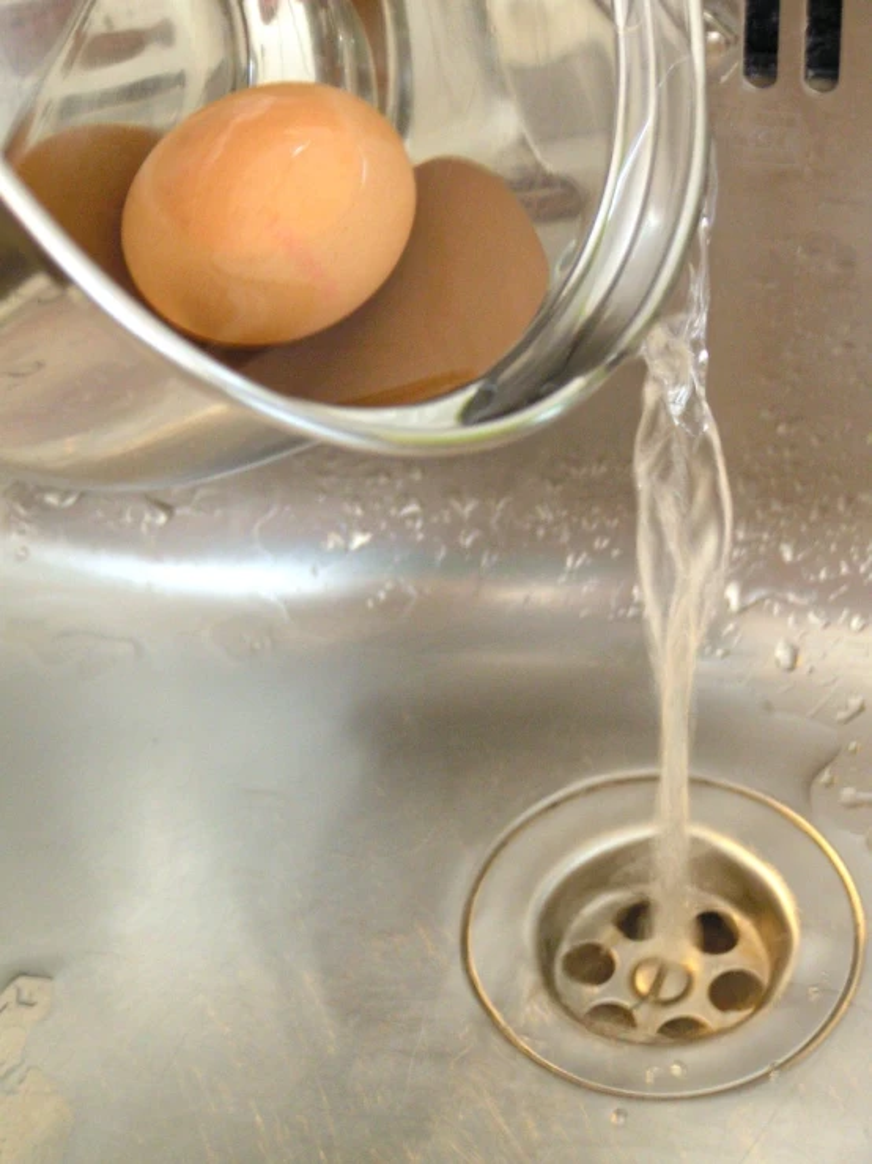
**Would a ruler show the drain rim as wider than 20 cm?**
No

**What's the actual width across the drain strainer?**
8.5 cm

**Roughly how far is the drain rim at (655, 1059) from the drain strainer at (622, 964) in the actual scene?**
2.7 cm

